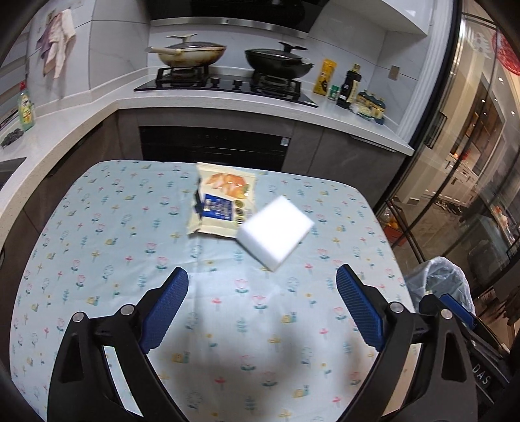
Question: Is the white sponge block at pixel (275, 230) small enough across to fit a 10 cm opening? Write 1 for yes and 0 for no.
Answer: 1

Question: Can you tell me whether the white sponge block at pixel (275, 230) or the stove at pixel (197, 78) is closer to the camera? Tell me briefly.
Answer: The white sponge block sits closer.

